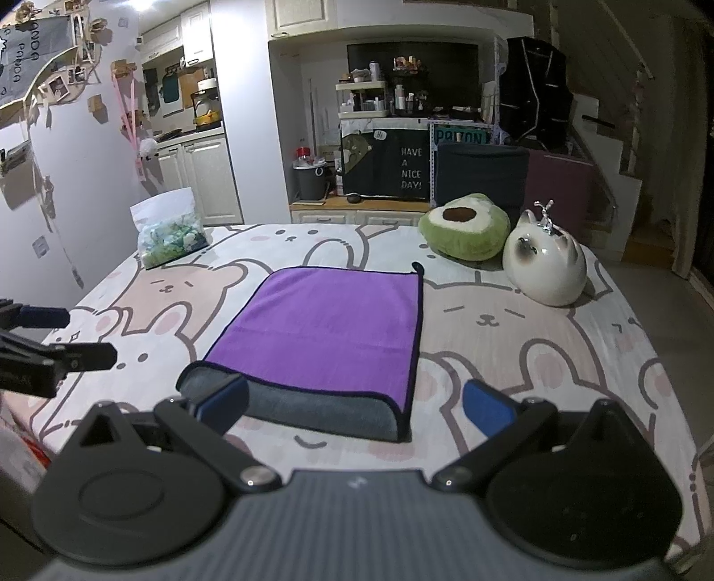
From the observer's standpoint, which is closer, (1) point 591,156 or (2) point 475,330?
(2) point 475,330

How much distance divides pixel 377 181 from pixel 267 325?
1962mm

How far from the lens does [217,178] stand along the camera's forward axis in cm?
236.0

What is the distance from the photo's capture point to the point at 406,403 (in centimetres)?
37.4

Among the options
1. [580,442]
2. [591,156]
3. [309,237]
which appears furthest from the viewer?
[591,156]

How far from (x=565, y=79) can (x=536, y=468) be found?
7.381ft

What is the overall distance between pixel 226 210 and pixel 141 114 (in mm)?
1608

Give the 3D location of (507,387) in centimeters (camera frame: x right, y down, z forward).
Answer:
(19.0, 10.4, 37.7)

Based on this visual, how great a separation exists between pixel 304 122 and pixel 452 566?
109.42 inches

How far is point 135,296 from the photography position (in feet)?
2.00

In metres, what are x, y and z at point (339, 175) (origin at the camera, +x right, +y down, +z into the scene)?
(-0.127, -0.952, 2.331)

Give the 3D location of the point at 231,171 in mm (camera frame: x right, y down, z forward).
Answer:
(-965, -1027, 2301)

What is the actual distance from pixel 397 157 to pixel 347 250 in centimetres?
167.6

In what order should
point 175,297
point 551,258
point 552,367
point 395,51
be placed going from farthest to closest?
point 395,51 → point 175,297 → point 551,258 → point 552,367

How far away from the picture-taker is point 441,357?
1.416ft

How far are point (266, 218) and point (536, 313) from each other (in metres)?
2.34

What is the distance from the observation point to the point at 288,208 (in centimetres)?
239.3

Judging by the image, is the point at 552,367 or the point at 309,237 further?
the point at 309,237

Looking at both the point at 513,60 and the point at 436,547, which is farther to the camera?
the point at 513,60

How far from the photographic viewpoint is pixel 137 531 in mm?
35

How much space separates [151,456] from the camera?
0.06m

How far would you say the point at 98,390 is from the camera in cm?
40.0

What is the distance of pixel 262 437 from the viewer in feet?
1.14
